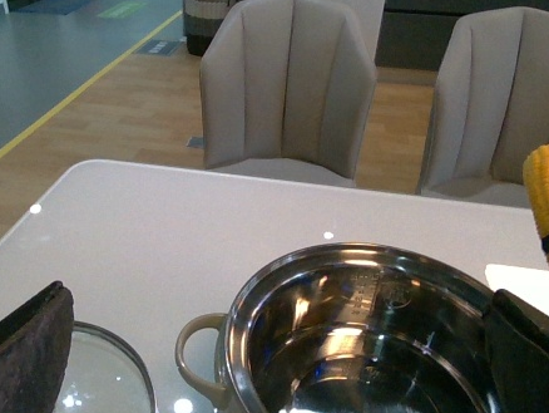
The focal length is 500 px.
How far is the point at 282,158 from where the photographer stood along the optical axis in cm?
154.5

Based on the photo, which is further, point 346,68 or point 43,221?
point 346,68

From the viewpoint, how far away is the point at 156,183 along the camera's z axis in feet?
2.686

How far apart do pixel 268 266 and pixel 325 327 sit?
0.269 ft

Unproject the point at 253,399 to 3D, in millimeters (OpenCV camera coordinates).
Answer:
(-14, 126, 329)

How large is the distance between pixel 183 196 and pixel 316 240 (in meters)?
0.227

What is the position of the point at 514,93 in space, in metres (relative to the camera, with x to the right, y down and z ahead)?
(0.618, -0.293, 1.341)

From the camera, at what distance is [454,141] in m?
1.351

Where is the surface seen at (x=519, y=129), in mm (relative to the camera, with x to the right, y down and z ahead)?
(647, -204, 1379)

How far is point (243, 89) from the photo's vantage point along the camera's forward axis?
1428 mm

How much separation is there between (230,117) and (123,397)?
1.055m

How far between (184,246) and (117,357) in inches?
8.20

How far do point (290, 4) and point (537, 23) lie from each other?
24.36 inches

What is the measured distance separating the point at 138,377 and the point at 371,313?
0.237 m

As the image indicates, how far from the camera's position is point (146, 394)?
476mm

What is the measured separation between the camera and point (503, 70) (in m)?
1.306

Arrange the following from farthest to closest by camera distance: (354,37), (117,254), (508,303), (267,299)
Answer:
(354,37), (117,254), (267,299), (508,303)

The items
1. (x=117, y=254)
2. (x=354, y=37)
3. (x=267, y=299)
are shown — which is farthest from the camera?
(x=354, y=37)

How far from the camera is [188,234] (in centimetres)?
71.4

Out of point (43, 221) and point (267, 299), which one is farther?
point (43, 221)

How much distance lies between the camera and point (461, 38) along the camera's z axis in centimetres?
126.0

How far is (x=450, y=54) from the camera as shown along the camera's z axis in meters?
1.261

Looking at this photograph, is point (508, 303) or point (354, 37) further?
point (354, 37)
